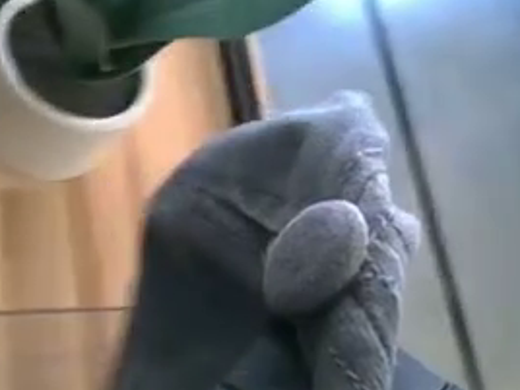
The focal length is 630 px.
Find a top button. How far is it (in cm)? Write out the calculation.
Position in the image: (313, 251)
Endpoints: (267, 303), (359, 211)
Span in pixels = √((359 - 267)² + (303 - 211)²) = 130 px
Physical span ≈ 1.9 cm
Depth = focal length · physical span / span in pixels = 630 · 1.9 / 130 = 9.2 cm
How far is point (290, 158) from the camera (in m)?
0.109
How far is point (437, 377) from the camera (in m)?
0.076
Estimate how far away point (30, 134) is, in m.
0.362
